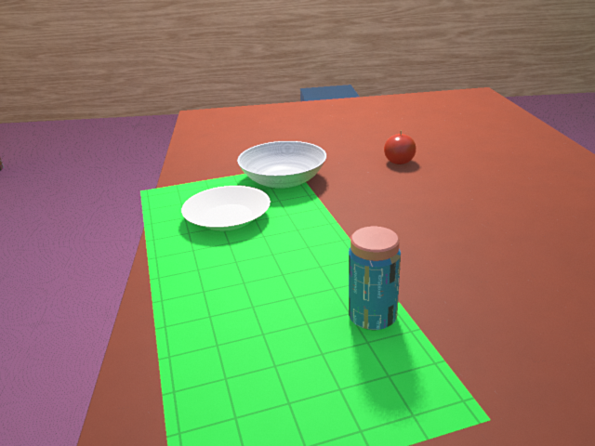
<question>Depth of the bowl near 282,163 minus depth of the jar near 374,277? (Unit: inches) Format: JSON</question>
<answer>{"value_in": 18.9}</answer>
<question>Does the spot at 359,316 appear closer to the camera than the plate near 226,207 in this picture? Format: JSON</question>
<answer>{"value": true}</answer>
<question>Give me the range from the camera to the spot at 343,224. (Unit: inches) Format: JSON</question>
<answer>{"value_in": 34.2}</answer>
